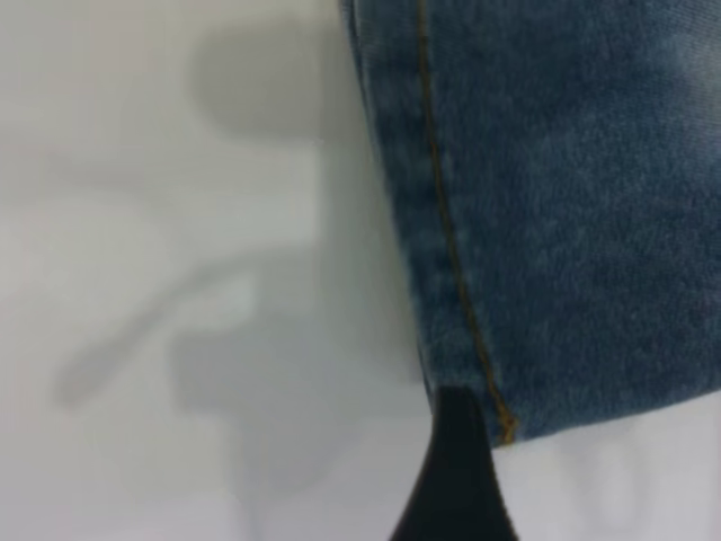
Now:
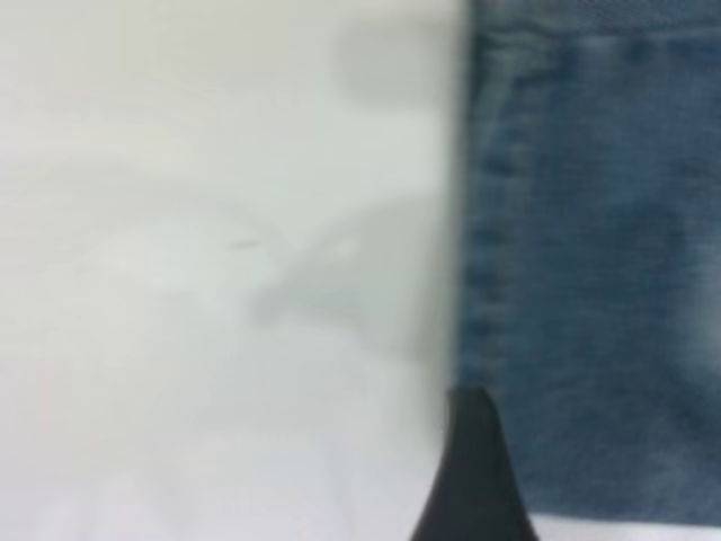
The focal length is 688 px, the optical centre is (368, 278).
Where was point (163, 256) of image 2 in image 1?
out of view
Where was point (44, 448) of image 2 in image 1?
out of view
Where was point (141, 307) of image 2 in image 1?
out of view
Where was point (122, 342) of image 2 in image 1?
out of view
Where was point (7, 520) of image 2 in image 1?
out of view
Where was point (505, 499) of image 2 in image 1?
on the gripper
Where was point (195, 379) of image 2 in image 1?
out of view
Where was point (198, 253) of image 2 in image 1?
out of view
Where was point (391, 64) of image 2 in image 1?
out of view
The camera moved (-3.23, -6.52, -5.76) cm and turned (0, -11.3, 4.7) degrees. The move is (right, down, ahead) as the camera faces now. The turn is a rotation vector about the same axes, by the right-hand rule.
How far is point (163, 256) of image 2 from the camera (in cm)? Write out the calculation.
Same point in image 1: out of view, so can't triangulate
Estimated depth ≈ 33.6 cm
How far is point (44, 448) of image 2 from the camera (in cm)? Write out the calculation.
Same point in image 1: out of view, so can't triangulate
Estimated depth ≈ 35.5 cm
